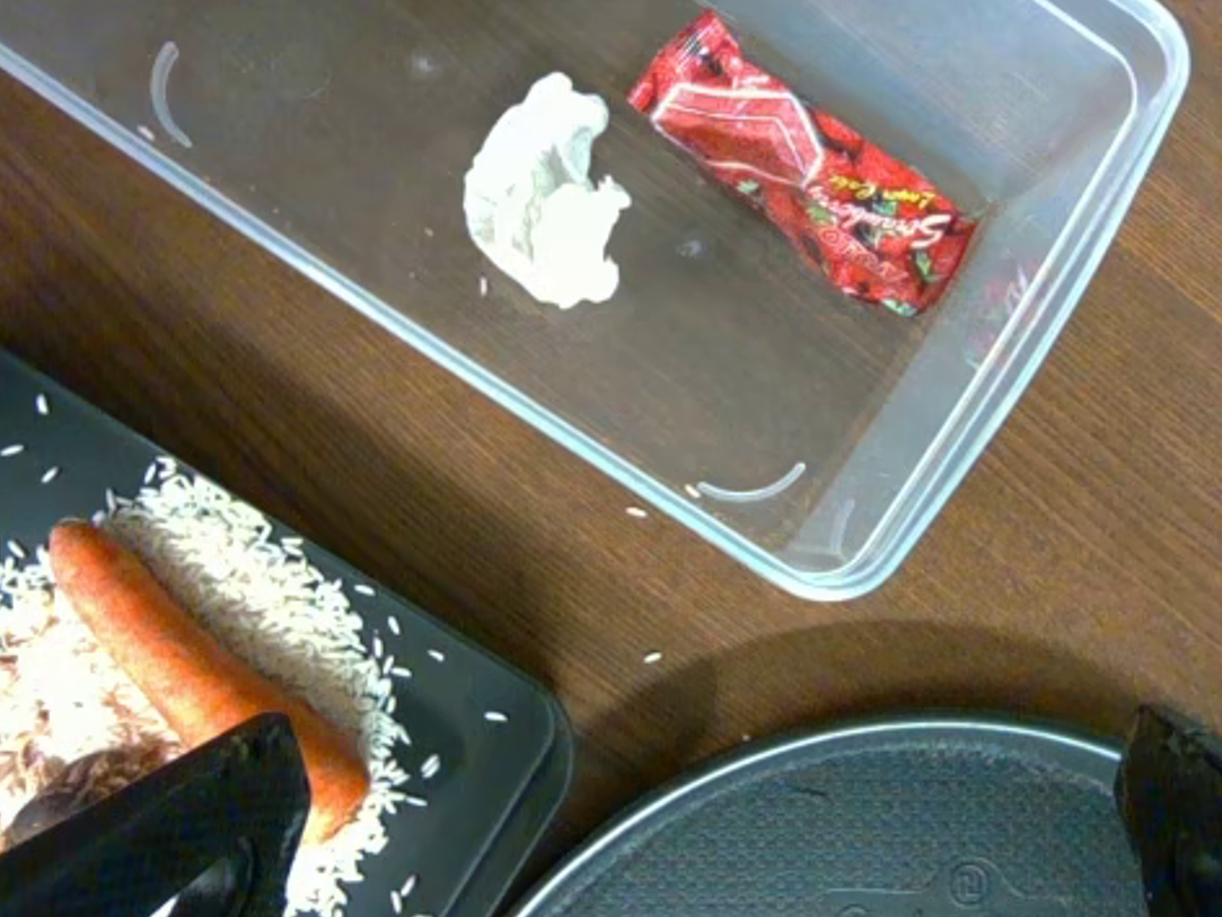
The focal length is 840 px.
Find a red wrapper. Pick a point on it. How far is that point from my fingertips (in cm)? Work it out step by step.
Where the fingertips would meet: at (711, 756), depth ≈ 9.5 cm
Red wrapper: at (798, 167), depth ≈ 30.4 cm
Ahead = object depth - fingertip depth = 30.4 - 9.5 = 20.9 cm
Right of the fingertips ≈ 2.9 cm
Down from the fingertips ≈ -13.9 cm
Total distance = √(ahead² + right² + down²) = √(20.9² + 2.9² + (-13.9)²) = 25.3 cm
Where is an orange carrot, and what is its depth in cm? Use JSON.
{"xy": [187, 659], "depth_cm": 24.9}
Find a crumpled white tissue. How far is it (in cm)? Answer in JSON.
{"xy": [542, 192], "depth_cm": 27.9}
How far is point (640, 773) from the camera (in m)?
0.282
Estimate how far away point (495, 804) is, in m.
0.274
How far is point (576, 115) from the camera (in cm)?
29.0
